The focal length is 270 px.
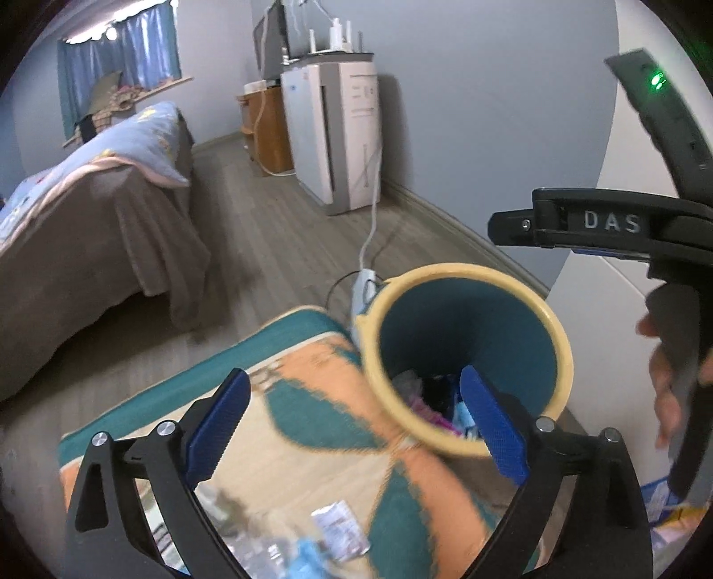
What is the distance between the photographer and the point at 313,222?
0.978m

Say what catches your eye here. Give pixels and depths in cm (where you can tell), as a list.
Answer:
- white appliance (343, 134): 80.1 cm
- bed (89, 214)

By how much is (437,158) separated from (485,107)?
26.0 cm

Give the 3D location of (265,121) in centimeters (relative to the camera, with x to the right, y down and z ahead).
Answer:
(-47.7, -89.8, 116.0)

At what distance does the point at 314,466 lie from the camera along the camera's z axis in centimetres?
22.3

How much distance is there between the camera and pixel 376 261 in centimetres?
80.2

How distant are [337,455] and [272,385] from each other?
106 mm

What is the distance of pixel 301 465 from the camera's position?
0.224 m

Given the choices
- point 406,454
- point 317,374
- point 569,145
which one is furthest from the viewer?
point 569,145

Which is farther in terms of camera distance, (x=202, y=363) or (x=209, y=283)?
(x=209, y=283)

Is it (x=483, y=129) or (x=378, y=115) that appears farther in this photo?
(x=378, y=115)

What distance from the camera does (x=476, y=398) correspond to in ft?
0.313

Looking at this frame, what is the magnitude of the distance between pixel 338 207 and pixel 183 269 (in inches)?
23.31

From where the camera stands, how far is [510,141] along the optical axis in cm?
50.4

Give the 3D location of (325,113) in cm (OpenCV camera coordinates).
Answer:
(-10.2, -57.3, 73.0)

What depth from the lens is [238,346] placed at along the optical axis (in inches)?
12.38

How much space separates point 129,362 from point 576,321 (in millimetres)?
1068

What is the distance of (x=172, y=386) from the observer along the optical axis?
27.3cm
